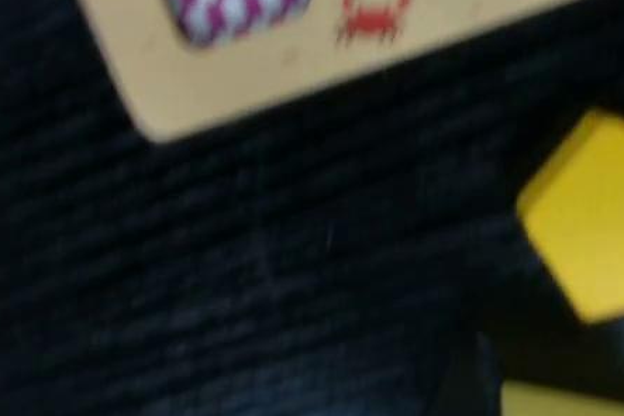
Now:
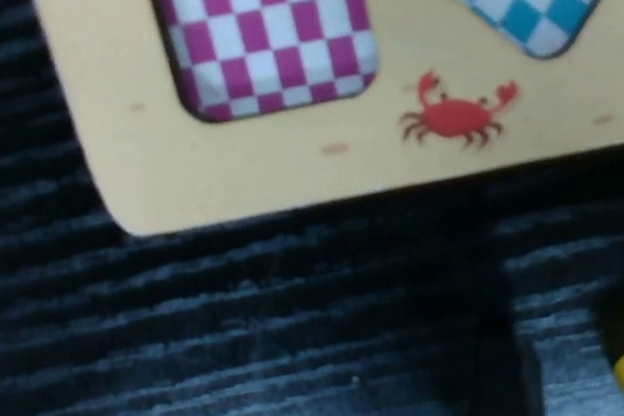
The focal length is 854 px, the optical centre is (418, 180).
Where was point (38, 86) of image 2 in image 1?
[90, 52]
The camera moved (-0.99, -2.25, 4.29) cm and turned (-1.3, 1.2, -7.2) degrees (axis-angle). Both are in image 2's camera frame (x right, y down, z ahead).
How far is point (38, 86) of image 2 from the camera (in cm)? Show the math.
Match in image 1: (90, 52)
Lens distortion: small
Corrected for the turn = (90, 52) rotated by (1.3, -1.2, 7.2) degrees = (88, -11)
Disparity in y = -11 - 86 = -97 px
Pixels from centre = -11 - 180 = -191 px
Depth = (focal length · move down - pixels from centre · move ahead) / disparity = (854 · (-2.25) - (-191) · 4.29) / (-97) = (-1921.5 - (-819.39)) / (-97) = -1102.11 / (-97) = 11.4 cm
